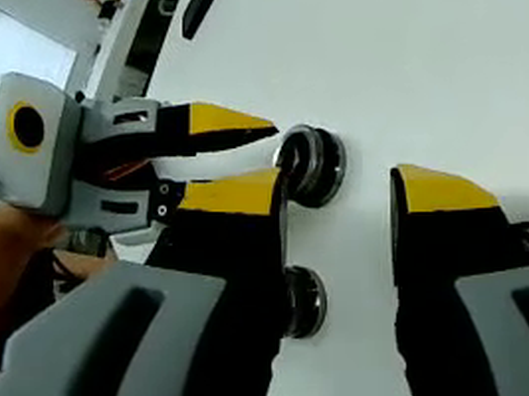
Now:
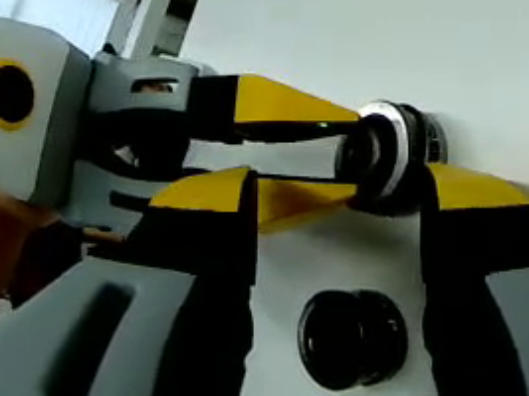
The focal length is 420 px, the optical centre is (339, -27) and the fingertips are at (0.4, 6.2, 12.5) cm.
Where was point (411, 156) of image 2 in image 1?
[319, 164]
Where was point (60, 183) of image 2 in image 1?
[63, 196]
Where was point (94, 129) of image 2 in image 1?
[85, 156]
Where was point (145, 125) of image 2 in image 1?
[125, 147]
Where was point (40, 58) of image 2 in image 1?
[47, 101]
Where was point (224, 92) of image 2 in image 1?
[181, 117]
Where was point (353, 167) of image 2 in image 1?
[282, 168]
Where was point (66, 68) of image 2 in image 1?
[64, 109]
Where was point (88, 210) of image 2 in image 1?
[83, 217]
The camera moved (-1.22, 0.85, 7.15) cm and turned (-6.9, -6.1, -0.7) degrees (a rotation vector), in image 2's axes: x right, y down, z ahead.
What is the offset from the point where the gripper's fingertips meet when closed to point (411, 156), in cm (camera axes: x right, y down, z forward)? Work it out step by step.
Same point in image 1: (319, 164)
Lens distortion: too large to triangulate
Depth by eye ≈ 12.4 cm
Right of the camera ≈ 2.3 cm
Down from the camera ≈ 5.9 cm
Offset = (right, down, depth) − fingertips = (2.3, 5.9, 12.4) − (0.4, 6.2, 12.5) = (1.9, -0.3, -0.1) cm
If I closed now, would that point be between the fingertips? yes
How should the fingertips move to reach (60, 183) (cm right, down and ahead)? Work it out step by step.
Same point in image 1: (63, 196)
Lens distortion: too large to triangulate
Depth by eye ≈ 13.1 cm
Right of the camera ≈ -11.7 cm
Down from the camera ≈ 8.8 cm
Offset = (right, down, depth) − fingertips = (-11.7, 8.8, 13.1) − (0.4, 6.2, 12.5) = (-12.1, 2.6, 0.6) cm
If I closed now, would that point be between the fingertips? no
